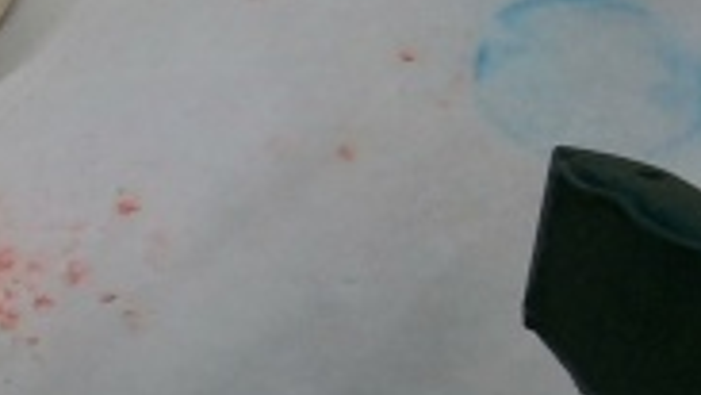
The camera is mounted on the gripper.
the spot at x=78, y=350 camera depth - 5.8 in.
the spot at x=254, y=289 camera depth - 6.1 in.
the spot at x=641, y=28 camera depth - 7.6 in.
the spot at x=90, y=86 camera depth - 7.4 in.
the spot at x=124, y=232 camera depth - 6.4 in.
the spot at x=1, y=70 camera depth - 7.5 in.
